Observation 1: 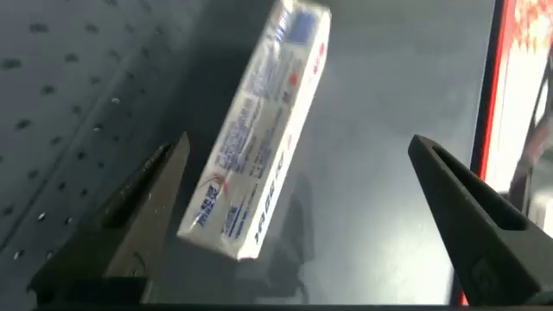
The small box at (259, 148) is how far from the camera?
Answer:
0.182 m
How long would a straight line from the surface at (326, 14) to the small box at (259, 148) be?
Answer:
0.117 m
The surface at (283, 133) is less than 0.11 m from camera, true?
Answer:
no
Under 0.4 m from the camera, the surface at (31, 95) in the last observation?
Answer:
yes
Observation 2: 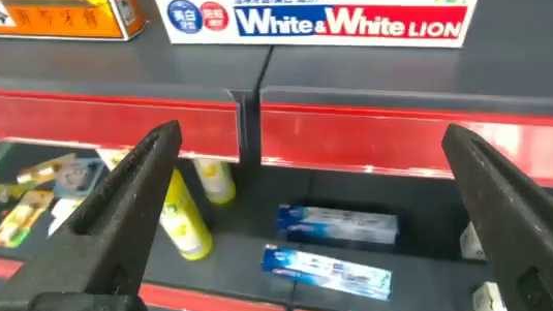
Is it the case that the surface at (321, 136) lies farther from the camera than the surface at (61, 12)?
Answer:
no
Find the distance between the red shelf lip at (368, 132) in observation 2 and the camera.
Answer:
0.189 m
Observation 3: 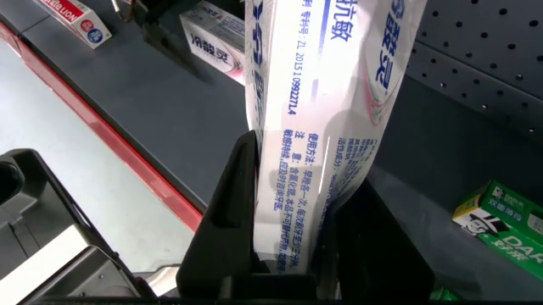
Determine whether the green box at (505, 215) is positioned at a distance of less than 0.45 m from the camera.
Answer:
yes
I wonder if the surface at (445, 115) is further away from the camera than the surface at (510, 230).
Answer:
yes
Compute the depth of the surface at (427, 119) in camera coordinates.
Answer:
0.335 m
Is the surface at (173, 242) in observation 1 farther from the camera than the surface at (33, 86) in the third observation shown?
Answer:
no
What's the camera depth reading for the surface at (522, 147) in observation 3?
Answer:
0.308 m
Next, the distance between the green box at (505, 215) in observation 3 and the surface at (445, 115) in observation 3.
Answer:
0.142 m
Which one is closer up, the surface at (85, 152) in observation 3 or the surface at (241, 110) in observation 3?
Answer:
the surface at (241, 110) in observation 3
